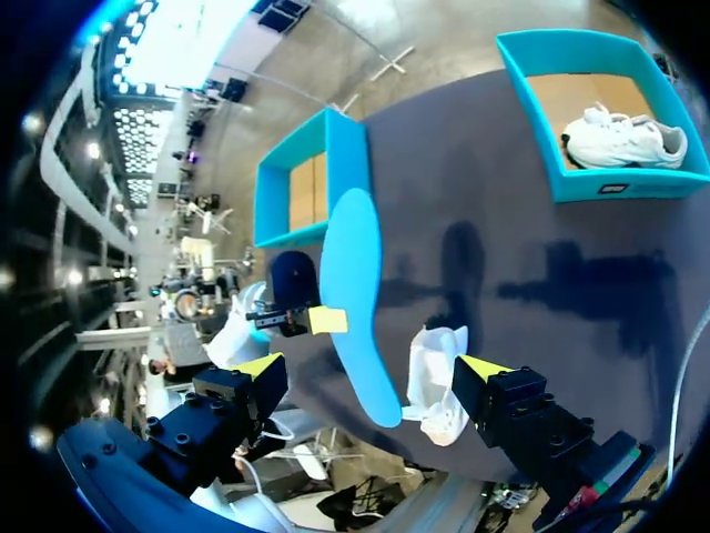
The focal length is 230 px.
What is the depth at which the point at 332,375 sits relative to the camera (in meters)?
0.682

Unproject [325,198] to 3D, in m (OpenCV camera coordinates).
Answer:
(-0.132, -0.219, 0.653)

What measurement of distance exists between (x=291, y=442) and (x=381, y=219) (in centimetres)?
143.6

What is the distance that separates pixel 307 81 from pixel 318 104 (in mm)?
636

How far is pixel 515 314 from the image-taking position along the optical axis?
363 mm

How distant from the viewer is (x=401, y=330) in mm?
520

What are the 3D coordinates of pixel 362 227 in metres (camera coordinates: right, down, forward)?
(-0.008, -0.041, 0.209)

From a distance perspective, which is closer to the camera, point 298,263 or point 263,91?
point 298,263

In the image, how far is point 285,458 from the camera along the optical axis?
186.5 centimetres

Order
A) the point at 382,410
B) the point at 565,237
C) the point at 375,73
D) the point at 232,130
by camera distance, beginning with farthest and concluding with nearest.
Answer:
the point at 232,130, the point at 375,73, the point at 565,237, the point at 382,410

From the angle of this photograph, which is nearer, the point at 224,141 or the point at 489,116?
the point at 489,116

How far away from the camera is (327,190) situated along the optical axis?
1.464ft

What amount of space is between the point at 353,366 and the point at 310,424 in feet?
3.989

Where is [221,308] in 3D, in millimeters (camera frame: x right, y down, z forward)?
(-1774, 417, 2350)

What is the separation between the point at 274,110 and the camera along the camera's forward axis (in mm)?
2497

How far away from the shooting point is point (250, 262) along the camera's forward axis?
2813 millimetres

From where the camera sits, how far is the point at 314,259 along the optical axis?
2.298 feet

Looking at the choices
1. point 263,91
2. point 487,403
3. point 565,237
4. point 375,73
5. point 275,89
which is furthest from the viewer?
point 263,91

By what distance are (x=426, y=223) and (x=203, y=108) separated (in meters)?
7.948

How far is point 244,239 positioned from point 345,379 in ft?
9.708

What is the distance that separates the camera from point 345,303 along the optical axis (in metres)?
0.219

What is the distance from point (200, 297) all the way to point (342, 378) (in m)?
3.004

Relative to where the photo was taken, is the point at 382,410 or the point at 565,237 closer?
the point at 382,410
